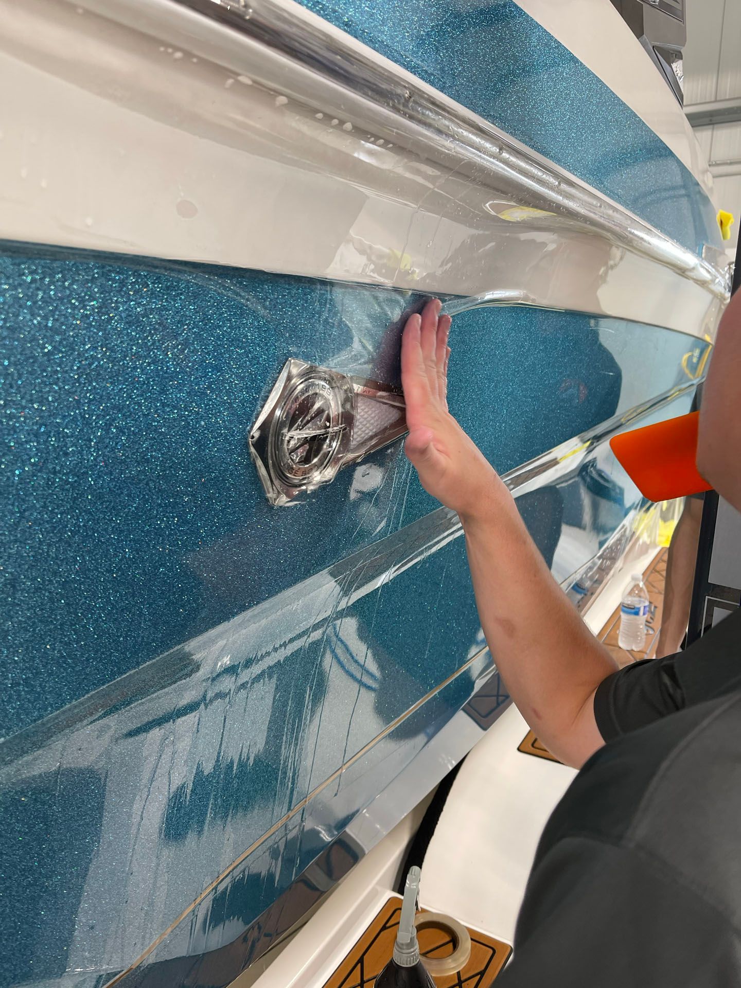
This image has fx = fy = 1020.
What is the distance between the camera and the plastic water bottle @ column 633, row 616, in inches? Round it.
97 inches

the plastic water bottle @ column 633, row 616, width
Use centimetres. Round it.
6 centimetres

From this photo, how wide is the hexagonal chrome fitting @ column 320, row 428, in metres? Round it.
0.12 metres

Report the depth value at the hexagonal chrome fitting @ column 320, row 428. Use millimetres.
1038 millimetres

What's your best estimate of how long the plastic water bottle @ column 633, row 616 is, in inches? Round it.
7 inches

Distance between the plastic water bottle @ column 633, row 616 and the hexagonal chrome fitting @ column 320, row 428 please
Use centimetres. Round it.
161 centimetres

